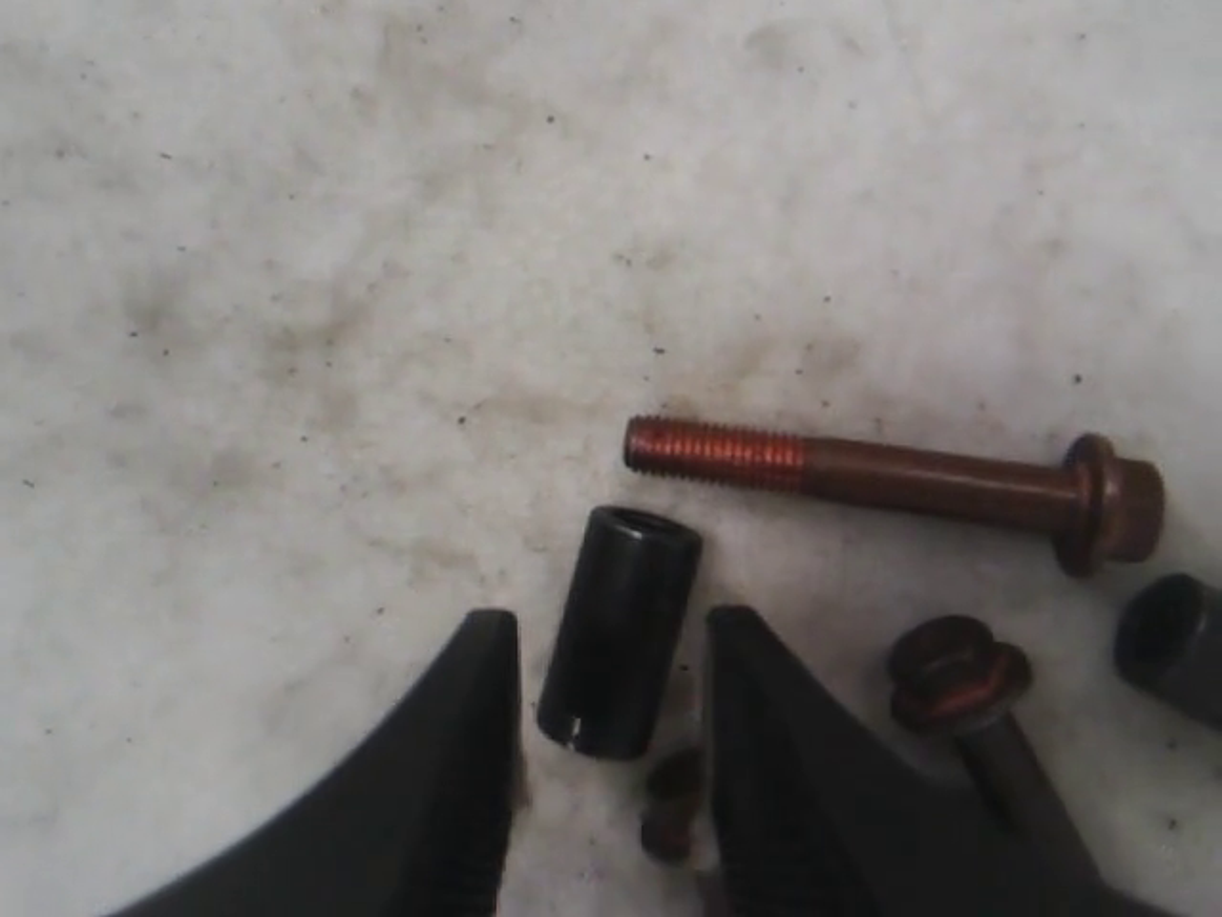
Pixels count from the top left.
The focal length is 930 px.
(1) Exceeds 0.7 centimetres in width: the black sleeve @ (631,574)?
Solution: Yep
(2) Find the real distance, not the image one, between the black sleeve @ (631,574) and the loose bolt @ (898,480).
Solution: Around 4.0 centimetres
(3) How far is the loose bolt @ (898,480) from where the picture was taken?
Solution: Around 13.4 centimetres
